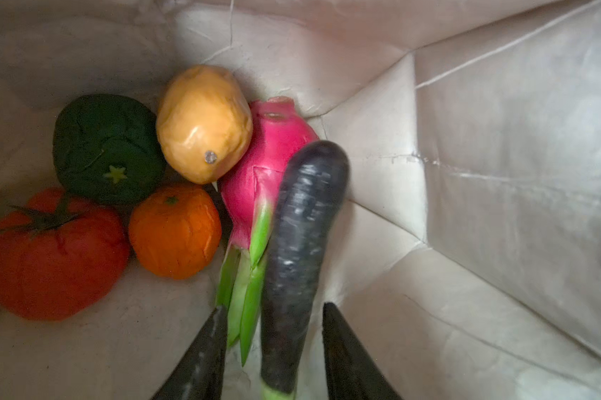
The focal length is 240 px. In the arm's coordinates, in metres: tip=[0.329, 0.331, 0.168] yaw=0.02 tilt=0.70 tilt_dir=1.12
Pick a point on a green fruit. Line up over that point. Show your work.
Green fruit: at (108, 159)
Where the gripper would land: (268, 319)
Error right in the image ~ -0.074 m
Error up in the image ~ 0.068 m
Image right, in the arm's axes = (cos(yaw), sin(yaw)) = (cos(0.02), sin(0.02)) = (1.000, 0.020)
Image up, in the arm's axes = (-sin(yaw), cos(yaw)) = (-0.020, 1.000)
Move = error right * image right + error up * image up = -0.074 * (1.000, 0.020) + 0.068 * (-0.020, 1.000) = (-0.075, 0.067) m
Goal = tip + move = (0.329, 0.331) + (-0.075, 0.067) = (0.254, 0.398) m
Length of the move = sqrt((-0.075)**2 + 0.067**2) = 0.101 m
Lined up already (within 0.02 m)? 0.101 >= 0.02, so no
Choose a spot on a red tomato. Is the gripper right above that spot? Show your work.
Red tomato: at (52, 271)
Where the gripper would land: (268, 319)
Error right in the image ~ -0.097 m
Error up in the image ~ 0.011 m
Image right, in the arm's axes = (cos(yaw), sin(yaw)) = (cos(0.02), sin(0.02)) = (1.000, 0.020)
Image up, in the arm's axes = (-sin(yaw), cos(yaw)) = (-0.020, 1.000)
Move = error right * image right + error up * image up = -0.097 * (1.000, 0.020) + 0.011 * (-0.020, 1.000) = (-0.097, 0.009) m
Goal = tip + move = (0.329, 0.331) + (-0.097, 0.009) = (0.232, 0.340) m
Length of the move = sqrt((-0.097)**2 + 0.009**2) = 0.097 m
Lined up (within 0.02 m)? 0.097 >= 0.02, so no
